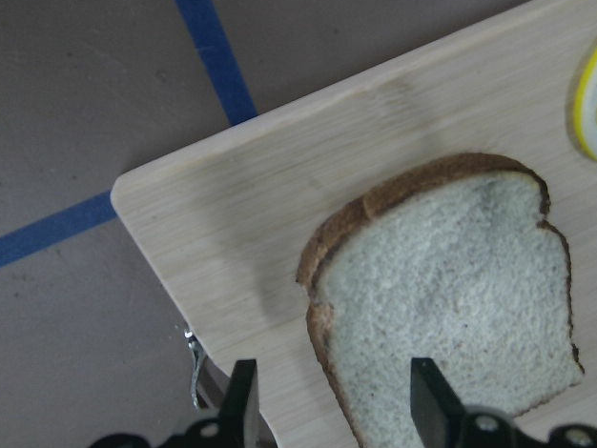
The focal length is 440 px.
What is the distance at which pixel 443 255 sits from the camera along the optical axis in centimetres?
15.8

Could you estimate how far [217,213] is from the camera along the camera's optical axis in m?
0.147

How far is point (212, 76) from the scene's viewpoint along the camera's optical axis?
0.468 ft

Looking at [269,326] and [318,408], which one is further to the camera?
[318,408]

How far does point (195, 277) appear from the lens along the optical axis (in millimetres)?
155

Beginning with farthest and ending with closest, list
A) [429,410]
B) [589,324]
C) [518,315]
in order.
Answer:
[589,324], [518,315], [429,410]

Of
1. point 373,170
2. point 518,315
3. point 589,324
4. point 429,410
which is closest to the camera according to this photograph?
point 429,410

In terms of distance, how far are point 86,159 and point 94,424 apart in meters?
0.122

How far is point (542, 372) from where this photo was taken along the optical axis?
195mm

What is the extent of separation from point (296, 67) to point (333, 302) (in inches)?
3.21

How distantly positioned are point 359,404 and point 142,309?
0.095 meters

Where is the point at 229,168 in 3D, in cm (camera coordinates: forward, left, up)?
(14.1, 2.2, 1.8)

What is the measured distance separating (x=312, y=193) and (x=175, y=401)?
118 millimetres

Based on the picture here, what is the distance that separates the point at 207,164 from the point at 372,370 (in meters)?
0.103

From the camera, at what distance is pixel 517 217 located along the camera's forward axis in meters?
0.157

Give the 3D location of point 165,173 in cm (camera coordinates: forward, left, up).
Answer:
(14.0, 4.2, 1.6)

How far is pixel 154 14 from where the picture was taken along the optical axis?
0.434 feet

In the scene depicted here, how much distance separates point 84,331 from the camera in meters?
0.174

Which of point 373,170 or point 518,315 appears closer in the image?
point 373,170

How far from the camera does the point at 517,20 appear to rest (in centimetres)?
14.1

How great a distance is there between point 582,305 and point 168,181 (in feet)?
0.627

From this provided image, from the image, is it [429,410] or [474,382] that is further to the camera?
[474,382]

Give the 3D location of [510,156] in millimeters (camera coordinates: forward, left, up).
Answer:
(160, -77, 24)
